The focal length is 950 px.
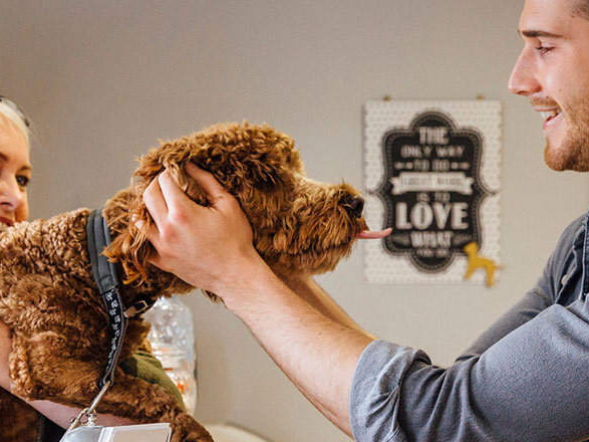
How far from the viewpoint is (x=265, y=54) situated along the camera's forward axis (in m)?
2.97

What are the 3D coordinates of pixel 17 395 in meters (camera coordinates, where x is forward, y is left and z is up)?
(1.11, 0.34, -0.21)

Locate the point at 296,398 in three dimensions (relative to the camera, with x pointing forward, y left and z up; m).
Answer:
(3.00, 0.00, -0.56)

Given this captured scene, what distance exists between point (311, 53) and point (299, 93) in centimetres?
13

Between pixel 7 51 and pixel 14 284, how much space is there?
1.81 metres

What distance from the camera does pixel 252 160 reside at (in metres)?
1.17

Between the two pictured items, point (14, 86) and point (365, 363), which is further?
point (14, 86)

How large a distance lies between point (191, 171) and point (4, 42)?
188cm

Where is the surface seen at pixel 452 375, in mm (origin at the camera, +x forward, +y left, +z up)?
(1070, -170, -169)

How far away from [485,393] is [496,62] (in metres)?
2.23

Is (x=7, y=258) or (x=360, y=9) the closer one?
(x=7, y=258)

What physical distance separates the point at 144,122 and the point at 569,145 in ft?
5.98

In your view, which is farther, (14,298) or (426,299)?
(426,299)

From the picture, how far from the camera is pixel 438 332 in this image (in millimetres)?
3103

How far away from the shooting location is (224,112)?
9.67 feet

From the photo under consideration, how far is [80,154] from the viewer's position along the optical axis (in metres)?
2.84

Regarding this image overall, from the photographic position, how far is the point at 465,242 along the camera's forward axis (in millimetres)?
3109

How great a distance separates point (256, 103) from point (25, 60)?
72 centimetres

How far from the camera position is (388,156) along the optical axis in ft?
9.97

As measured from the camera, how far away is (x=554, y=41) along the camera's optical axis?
1.24 m

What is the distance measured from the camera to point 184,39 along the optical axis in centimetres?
291
